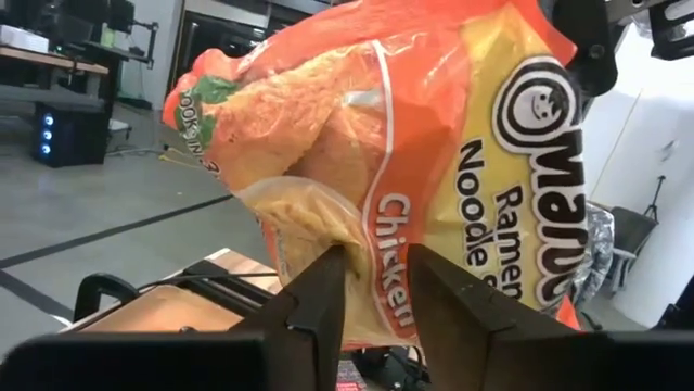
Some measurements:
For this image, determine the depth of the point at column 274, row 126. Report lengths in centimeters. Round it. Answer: Depth: 10 centimeters.
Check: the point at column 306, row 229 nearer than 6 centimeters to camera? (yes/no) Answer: no
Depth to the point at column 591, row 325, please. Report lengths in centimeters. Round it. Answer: The camera is 325 centimeters from the point at column 591, row 325.
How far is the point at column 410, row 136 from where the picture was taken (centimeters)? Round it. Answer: About 10 centimeters from the camera.
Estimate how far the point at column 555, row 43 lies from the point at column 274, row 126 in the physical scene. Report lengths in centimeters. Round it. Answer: 9 centimeters or so.
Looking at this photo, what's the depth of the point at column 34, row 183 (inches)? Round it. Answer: Maybe 103 inches.
